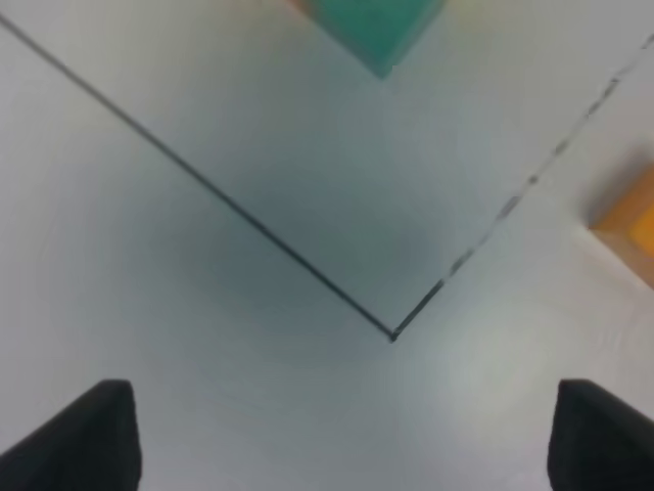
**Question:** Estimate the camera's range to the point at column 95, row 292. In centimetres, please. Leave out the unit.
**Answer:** 28.4

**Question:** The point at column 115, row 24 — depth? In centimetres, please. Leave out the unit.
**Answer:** 27.3

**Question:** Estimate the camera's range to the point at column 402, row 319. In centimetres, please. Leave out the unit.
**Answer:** 28.5

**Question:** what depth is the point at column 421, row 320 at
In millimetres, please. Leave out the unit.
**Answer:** 285

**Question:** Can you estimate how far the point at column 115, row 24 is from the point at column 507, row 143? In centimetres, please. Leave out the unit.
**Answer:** 17.9

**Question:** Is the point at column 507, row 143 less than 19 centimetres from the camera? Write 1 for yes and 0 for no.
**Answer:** 0

